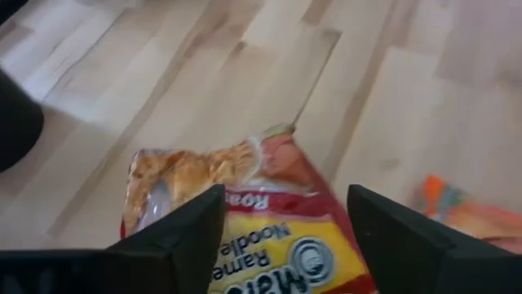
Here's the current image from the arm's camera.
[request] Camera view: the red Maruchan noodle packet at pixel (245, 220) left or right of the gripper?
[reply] To center on the red Maruchan noodle packet at pixel (245, 220), the arm must translate left.
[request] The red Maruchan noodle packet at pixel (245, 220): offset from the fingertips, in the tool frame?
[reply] Measured from the fingertips in the gripper's own frame, the red Maruchan noodle packet at pixel (245, 220) lies 0.019 m left, 0.025 m down and 0.018 m forward.
